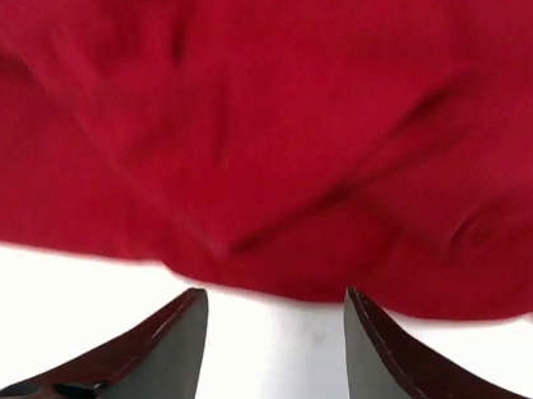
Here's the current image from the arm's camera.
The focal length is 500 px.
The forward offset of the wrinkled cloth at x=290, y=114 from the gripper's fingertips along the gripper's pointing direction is 7.3 centimetres.
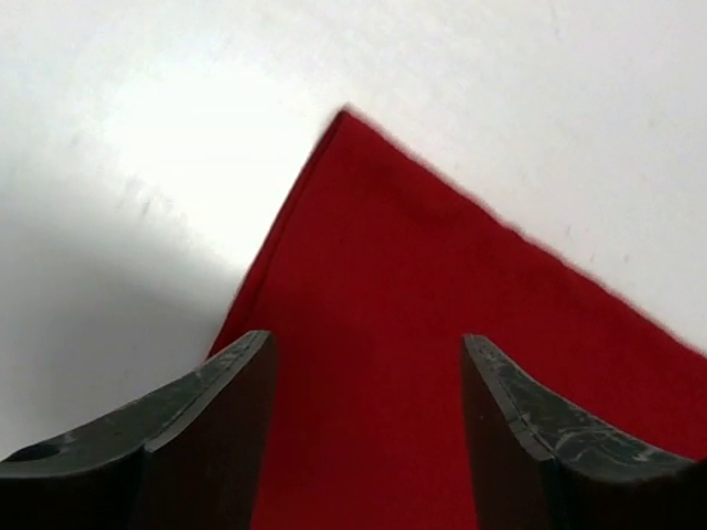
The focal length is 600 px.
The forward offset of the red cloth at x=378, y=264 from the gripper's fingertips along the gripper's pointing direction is 7.7 centimetres.
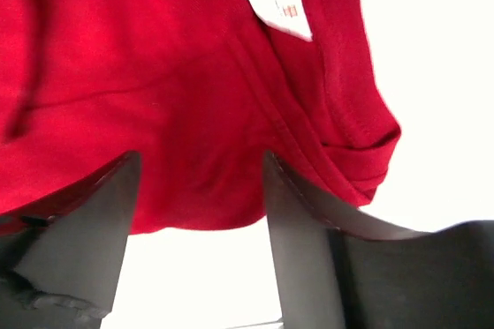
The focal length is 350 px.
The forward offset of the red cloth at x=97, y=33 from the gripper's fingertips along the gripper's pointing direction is 4.2 centimetres.
